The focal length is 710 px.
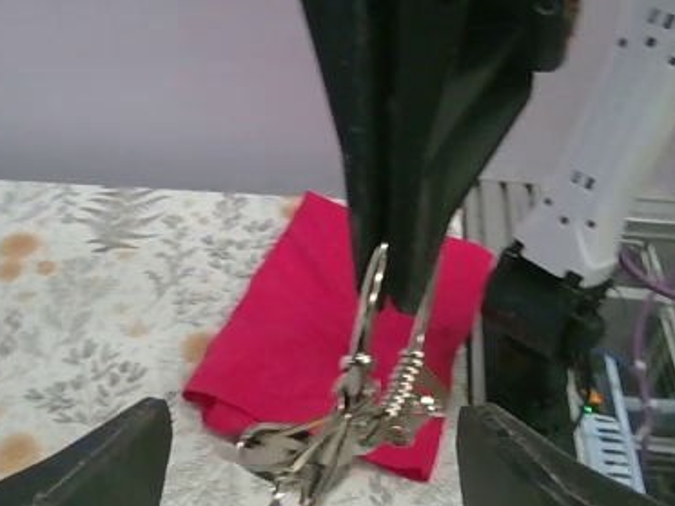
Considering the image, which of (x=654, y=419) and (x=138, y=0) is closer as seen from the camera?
(x=654, y=419)

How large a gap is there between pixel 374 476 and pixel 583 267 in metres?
0.223

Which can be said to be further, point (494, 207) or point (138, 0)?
point (494, 207)

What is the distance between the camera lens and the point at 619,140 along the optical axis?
0.464m

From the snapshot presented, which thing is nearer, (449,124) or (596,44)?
(449,124)

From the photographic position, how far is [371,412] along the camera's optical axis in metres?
0.186

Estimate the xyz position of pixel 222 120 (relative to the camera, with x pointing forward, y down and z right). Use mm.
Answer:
(842, -152, -134)

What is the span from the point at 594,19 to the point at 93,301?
57.5cm

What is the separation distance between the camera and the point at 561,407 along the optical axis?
58.2 centimetres

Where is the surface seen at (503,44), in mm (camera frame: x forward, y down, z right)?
(189, -53, 43)

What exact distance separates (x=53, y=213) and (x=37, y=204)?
0.096 ft

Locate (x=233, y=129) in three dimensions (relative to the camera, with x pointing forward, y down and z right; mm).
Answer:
(847, -143, -123)

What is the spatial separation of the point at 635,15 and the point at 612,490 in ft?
1.374

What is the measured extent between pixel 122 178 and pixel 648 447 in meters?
0.674

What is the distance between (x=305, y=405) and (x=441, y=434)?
0.115m

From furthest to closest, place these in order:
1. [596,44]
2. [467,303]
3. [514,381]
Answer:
[596,44] → [467,303] → [514,381]

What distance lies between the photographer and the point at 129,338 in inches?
25.86

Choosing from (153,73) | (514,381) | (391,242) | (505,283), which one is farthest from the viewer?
(153,73)

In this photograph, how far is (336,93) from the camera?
17.1cm

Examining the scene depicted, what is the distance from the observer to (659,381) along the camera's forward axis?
0.626m

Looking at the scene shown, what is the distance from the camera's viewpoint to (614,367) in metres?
0.636

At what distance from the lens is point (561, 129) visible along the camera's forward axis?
81.3 cm

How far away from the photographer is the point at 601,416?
1.940 ft
